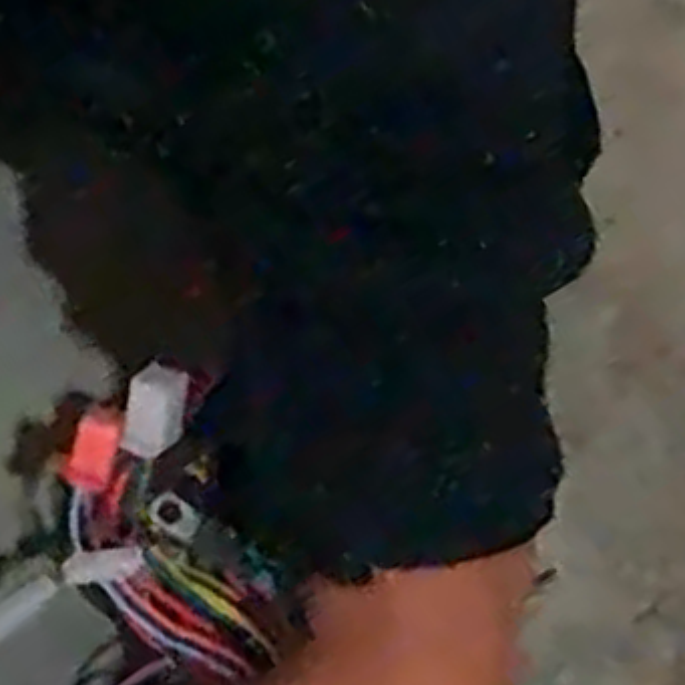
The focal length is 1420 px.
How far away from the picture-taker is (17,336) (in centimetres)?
53.1

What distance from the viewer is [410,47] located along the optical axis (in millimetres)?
345

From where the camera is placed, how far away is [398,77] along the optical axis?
0.35m

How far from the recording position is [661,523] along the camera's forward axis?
1.740ft

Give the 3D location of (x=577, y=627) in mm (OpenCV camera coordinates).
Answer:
(84, 102, 506)

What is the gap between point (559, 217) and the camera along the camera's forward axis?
33.7cm

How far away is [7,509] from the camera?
1.714 feet

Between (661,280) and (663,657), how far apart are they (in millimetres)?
152

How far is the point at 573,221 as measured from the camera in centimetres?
33.6

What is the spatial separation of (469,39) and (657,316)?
25.4cm

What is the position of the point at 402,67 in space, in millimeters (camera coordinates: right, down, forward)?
(14, -65, 347)

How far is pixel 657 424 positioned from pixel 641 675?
101 millimetres

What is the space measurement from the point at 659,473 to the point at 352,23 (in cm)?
25.8

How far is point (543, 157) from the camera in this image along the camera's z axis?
0.34 metres

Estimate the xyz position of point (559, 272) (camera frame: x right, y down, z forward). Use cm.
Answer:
(5.1, -1.6, 34.1)

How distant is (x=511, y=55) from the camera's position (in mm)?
336
